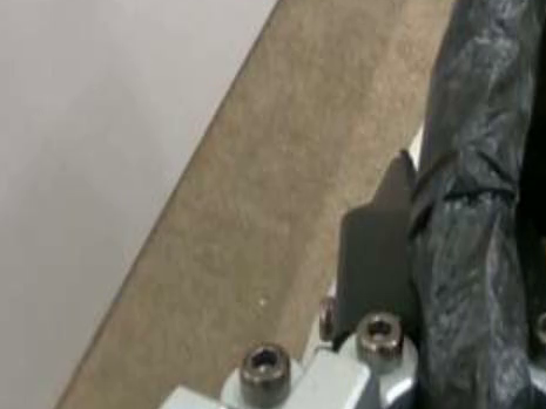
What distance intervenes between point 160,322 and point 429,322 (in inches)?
19.04

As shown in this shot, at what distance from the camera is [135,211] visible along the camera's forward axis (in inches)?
21.72

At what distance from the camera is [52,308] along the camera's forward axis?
1.591 feet

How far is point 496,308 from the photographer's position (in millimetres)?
88

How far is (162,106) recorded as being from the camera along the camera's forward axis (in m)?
0.54

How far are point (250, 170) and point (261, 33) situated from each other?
14.7cm

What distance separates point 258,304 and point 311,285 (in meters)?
0.05

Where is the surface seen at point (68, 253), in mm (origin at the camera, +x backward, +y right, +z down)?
(-483, -155, 29)

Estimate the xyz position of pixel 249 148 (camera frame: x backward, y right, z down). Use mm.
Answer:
(-626, -22, -45)

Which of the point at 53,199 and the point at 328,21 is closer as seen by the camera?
the point at 53,199

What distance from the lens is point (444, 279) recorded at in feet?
0.30

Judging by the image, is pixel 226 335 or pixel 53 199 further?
pixel 226 335

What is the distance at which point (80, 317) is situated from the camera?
1.714 ft

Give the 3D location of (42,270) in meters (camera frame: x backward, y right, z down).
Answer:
(-0.461, -0.166, 0.036)

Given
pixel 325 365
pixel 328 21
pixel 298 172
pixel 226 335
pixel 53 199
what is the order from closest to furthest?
pixel 325 365 → pixel 53 199 → pixel 226 335 → pixel 298 172 → pixel 328 21

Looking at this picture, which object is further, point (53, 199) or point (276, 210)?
point (276, 210)

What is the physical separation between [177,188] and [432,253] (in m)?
0.53

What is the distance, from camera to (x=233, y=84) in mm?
661

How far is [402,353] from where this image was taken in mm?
94

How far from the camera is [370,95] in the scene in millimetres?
643

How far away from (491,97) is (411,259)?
0.03 meters

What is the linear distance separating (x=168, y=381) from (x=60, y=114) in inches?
7.94

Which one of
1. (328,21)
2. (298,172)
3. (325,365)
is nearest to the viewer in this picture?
(325,365)
